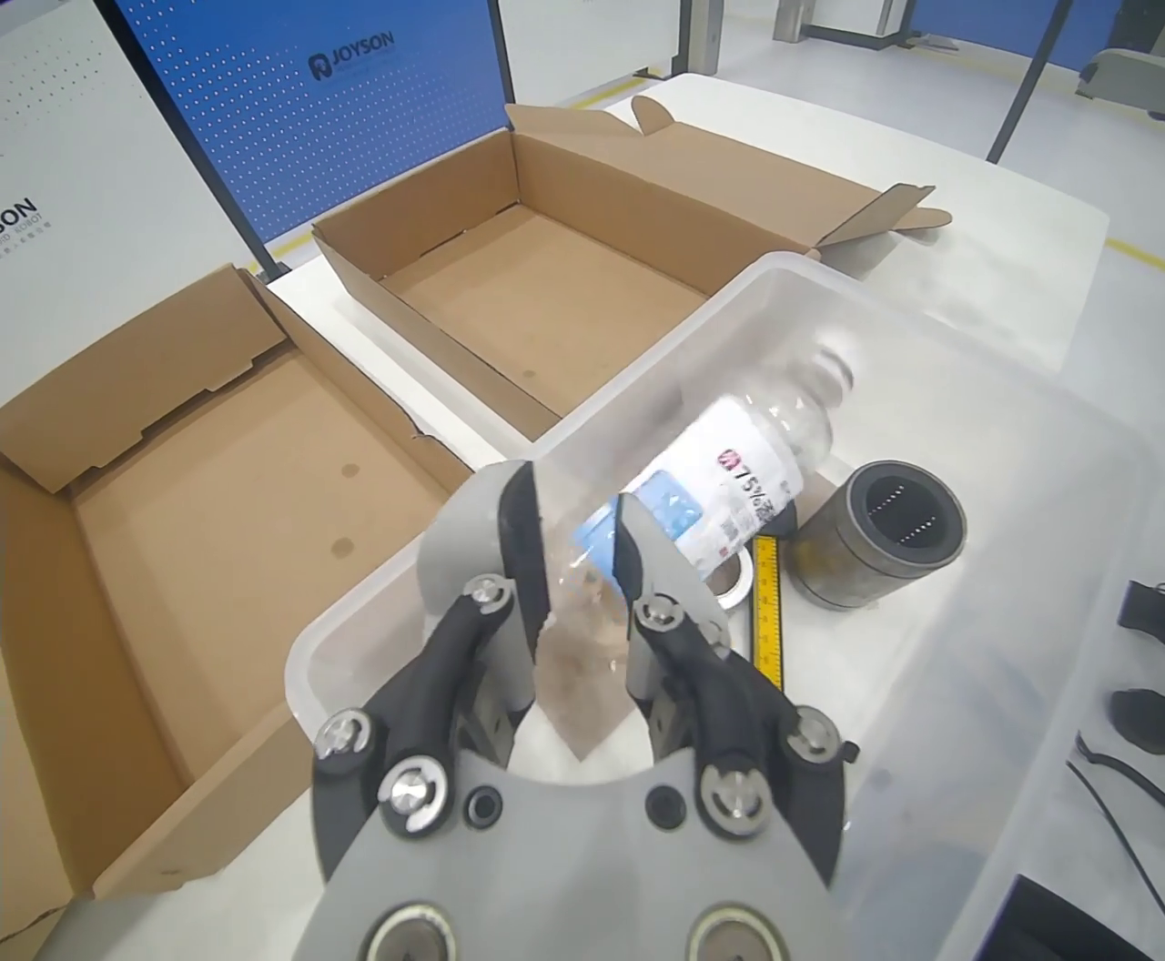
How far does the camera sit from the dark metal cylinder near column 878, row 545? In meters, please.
0.171 meters
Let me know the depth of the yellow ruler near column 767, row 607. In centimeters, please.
22.7 centimeters
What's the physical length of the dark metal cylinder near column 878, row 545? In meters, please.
0.082 meters
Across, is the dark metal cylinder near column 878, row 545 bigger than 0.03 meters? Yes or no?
yes
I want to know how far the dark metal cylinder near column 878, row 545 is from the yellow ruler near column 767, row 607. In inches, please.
2.8 inches
